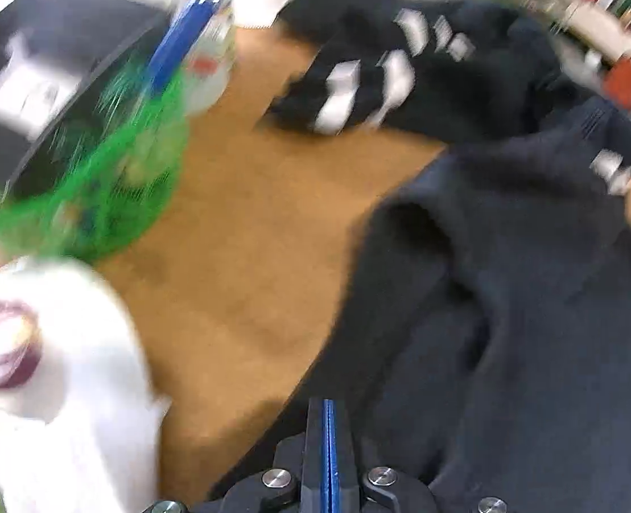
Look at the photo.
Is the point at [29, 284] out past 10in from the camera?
No
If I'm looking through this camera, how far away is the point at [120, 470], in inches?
About 4.5in
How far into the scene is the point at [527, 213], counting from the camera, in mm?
About 177mm
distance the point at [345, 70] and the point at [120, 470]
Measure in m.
About 0.247m
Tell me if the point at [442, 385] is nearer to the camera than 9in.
Yes
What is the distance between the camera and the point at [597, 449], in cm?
About 13.1cm
